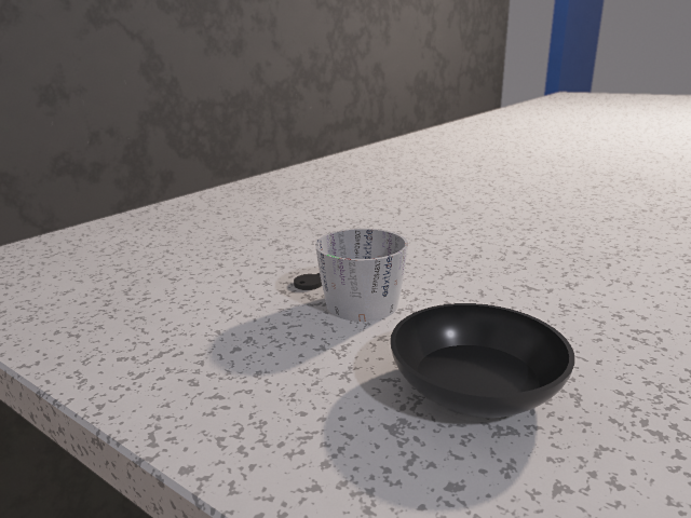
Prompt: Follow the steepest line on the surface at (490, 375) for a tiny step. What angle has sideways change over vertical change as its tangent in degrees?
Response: 90 deg

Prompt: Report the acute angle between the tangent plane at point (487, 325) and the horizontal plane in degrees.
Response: 59 deg

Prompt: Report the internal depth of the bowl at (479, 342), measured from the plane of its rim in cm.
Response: 1.8 cm

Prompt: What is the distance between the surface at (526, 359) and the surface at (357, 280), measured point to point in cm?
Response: 9.8 cm

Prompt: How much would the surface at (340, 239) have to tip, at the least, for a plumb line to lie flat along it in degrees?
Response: 5 deg

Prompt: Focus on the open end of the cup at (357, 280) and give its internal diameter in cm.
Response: 5.2 cm

